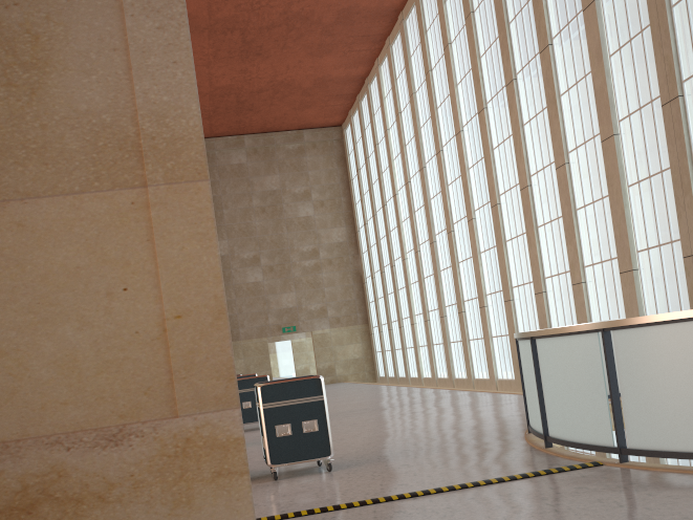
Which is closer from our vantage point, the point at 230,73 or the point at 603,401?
the point at 603,401

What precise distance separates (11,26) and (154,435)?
3787 mm

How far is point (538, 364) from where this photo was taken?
13534 mm

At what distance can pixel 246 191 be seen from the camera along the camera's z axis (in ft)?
207

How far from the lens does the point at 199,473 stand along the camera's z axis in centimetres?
817

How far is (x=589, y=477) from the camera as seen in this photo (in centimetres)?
1047

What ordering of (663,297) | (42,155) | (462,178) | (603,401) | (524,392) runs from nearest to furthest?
(42,155) → (603,401) → (524,392) → (663,297) → (462,178)

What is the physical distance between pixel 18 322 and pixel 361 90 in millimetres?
49625

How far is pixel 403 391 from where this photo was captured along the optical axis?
37.5 meters

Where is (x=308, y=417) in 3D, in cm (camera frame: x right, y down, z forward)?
(-59, 248, 1446)

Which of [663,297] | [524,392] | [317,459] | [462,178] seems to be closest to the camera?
[317,459]

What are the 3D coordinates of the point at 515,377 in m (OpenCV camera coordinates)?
(6.19, 4.32, 33.57)

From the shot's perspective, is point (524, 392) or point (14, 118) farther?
point (524, 392)

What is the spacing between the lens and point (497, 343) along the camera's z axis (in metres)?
35.6

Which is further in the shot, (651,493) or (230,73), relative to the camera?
(230,73)

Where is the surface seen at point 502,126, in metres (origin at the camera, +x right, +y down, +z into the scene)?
(5.44, -4.62, 32.54)

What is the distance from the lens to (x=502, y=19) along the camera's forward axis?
3101 cm

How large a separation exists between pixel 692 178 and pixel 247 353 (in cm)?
4455

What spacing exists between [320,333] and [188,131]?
2144 inches

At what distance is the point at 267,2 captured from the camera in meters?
41.4

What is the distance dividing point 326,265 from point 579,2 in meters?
39.3

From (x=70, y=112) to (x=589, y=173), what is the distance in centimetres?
1964

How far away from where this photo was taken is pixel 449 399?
28033mm
